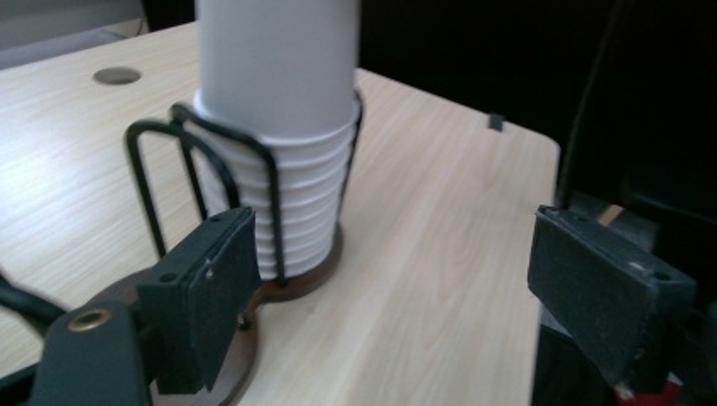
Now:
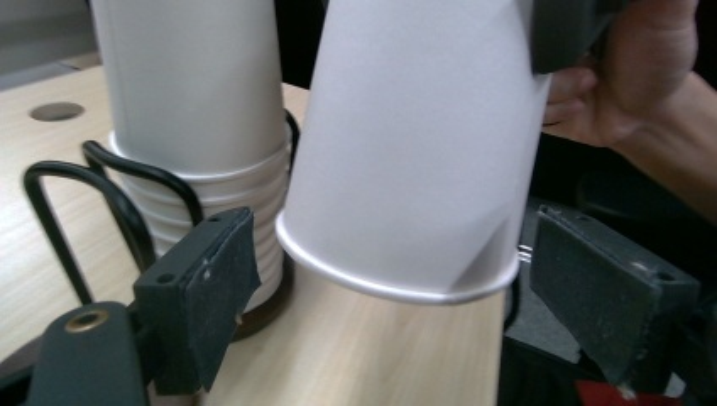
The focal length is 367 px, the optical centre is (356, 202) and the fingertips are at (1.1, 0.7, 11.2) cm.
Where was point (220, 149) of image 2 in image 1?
[300, 116]
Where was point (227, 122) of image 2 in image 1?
[309, 91]
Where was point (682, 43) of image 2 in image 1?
out of view
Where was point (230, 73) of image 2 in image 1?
[318, 46]
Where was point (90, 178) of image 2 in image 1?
[187, 138]
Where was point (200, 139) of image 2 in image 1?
[284, 106]
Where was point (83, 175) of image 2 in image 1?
[181, 135]
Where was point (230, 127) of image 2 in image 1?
[312, 97]
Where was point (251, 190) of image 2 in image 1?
[322, 157]
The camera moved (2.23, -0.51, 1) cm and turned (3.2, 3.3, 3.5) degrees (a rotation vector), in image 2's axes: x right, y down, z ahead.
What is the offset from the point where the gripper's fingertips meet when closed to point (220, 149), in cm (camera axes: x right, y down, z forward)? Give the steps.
In image 1: (300, 116)
Lens distortion: small
With the camera's turn undone = (300, 116) rotated by (-3.2, -3.3, -3.5) degrees = (274, 141)
Disparity in x = 274 - 220 = 54 px
Pixels from centre = 274 - 356 = -82 px
Depth = (focal length * move right - pixels from centre * move ahead) / disparity = (367 * 2.23 - (-82) * 1) / 54 = (818.41 - (-82)) / 54 = 900.41 / 54 = 16.7 cm
Right of the camera = (x - centre x) * depth / focal length = (220 - 356) * 16.7 / 367 = -6.2 cm
Down from the camera = (y - centre y) * depth / focal length = (149 - 202) * 16.7 / 367 = -2.4 cm
From the fingertips = (right, down, depth) - fingertips = (-6.2, -2.4, 16.7) - (1.1, 0.7, 11.2) = (-7.3, -3.1, 5.5) cm
Would closing now pinch that exact spot? no
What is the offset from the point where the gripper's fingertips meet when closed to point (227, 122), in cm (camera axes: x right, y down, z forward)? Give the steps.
In image 1: (309, 91)
Lens distortion: small
With the camera's turn undone = (309, 91) rotated by (-3.2, -3.3, -3.5) degrees = (282, 116)
Disparity in x = 282 - 227 = 55 px
Pixels from centre = 282 - 356 = -74 px
Depth = (focal length * move right - pixels from centre * move ahead) / disparity = (367 * 2.23 - (-74) * 1) / 55 = (818.41 - (-74)) / 55 = 892.41 / 55 = 16.2 cm
Right of the camera = (x - centre x) * depth / focal length = (227 - 356) * 16.2 / 367 = -5.7 cm
Down from the camera = (y - centre y) * depth / focal length = (122 - 202) * 16.2 / 367 = -3.5 cm
From the fingertips = (right, down, depth) - fingertips = (-5.7, -3.5, 16.2) - (1.1, 0.7, 11.2) = (-6.8, -4.2, 5.0) cm
Would closing now pinch that exact spot? no
